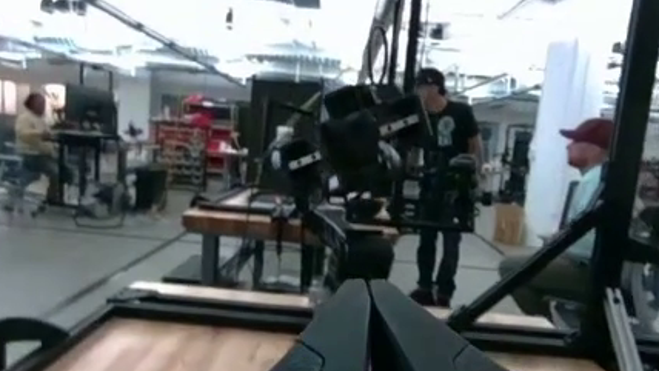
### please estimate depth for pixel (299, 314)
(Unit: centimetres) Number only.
79.2

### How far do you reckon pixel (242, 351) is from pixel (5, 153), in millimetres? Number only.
5401

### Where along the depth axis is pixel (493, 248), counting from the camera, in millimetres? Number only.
4734

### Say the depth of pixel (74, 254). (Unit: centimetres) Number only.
433.6

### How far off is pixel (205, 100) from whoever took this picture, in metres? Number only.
5.511

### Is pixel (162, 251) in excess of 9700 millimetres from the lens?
no

